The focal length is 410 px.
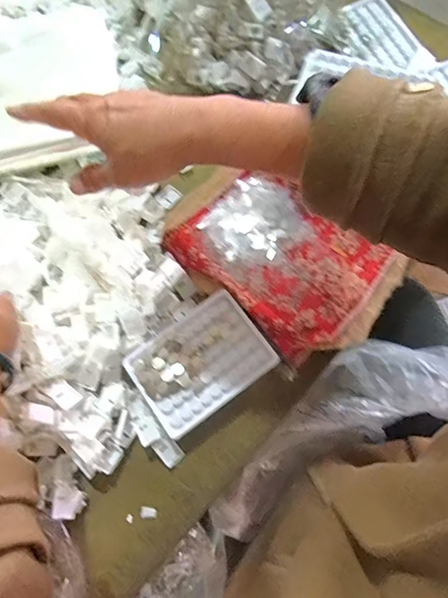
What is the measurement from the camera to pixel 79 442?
383 mm

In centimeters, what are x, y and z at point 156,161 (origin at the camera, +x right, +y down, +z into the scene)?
(-4.7, -9.6, 28.4)

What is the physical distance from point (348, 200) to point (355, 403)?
0.25 m

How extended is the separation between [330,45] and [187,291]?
1.172ft

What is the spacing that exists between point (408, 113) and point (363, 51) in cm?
37.3

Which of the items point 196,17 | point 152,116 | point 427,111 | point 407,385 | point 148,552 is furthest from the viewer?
point 196,17

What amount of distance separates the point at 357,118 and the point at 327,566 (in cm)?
26.6

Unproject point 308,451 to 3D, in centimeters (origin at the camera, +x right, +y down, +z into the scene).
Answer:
(10.4, 18.6, 49.8)

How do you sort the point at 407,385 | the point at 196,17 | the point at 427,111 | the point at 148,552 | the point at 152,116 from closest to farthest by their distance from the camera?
the point at 427,111, the point at 152,116, the point at 148,552, the point at 407,385, the point at 196,17

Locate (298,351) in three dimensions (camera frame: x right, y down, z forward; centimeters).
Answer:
(7.6, 5.3, 41.5)

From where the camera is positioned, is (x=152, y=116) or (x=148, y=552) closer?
(x=152, y=116)

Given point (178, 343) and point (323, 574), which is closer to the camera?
point (323, 574)

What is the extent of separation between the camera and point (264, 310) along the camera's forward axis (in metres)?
0.43

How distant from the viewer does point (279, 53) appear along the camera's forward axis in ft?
1.58

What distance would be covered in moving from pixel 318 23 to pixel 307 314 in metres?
0.35

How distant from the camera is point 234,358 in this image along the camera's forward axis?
409mm

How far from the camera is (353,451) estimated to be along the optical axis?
45.0 centimetres

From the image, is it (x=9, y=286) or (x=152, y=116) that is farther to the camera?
(x=9, y=286)

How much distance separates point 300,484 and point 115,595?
22.0 centimetres

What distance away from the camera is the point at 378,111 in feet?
0.76

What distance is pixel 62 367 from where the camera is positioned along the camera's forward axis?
15.42 inches

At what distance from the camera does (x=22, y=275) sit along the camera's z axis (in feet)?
1.36

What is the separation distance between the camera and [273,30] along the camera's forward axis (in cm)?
47.4
